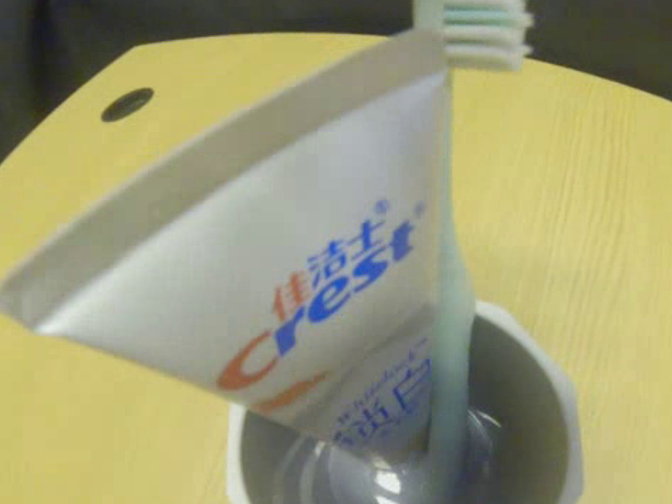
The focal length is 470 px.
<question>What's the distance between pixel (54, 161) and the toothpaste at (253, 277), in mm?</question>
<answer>444 mm</answer>
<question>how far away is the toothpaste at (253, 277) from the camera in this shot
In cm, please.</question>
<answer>4.5 cm</answer>
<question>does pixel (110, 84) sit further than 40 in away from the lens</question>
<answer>No</answer>
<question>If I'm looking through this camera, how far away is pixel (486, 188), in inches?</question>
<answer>10.4 in</answer>
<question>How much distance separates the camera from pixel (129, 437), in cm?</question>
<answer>21.1 cm</answer>
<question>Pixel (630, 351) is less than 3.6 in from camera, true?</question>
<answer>No</answer>
